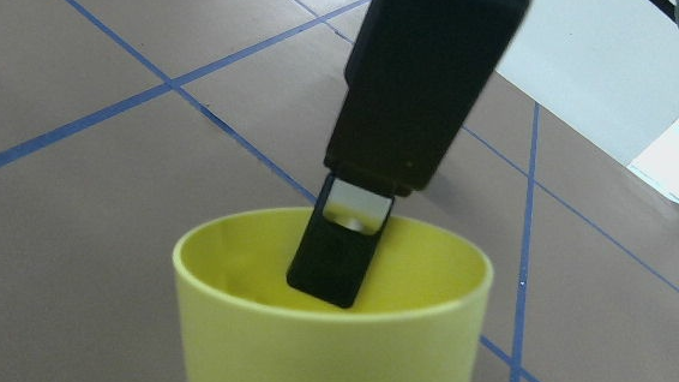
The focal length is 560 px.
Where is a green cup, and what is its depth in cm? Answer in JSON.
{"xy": [266, 345], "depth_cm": 11.4}
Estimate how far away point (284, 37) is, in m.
0.751
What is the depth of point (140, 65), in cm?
53.1
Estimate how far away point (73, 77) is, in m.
0.468
